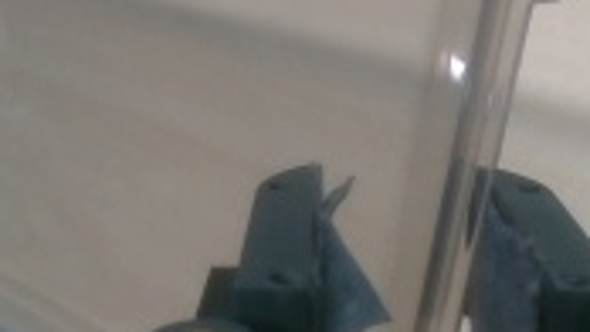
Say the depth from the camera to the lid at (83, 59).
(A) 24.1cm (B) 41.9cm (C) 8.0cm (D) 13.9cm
(A)
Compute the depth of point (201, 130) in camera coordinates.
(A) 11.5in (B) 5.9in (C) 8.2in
(C)
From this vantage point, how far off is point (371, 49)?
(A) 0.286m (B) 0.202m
(B)
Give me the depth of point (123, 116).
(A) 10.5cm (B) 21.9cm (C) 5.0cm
(B)
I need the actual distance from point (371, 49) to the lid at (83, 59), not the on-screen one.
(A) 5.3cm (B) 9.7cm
(B)
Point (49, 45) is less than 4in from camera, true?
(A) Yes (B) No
(B)
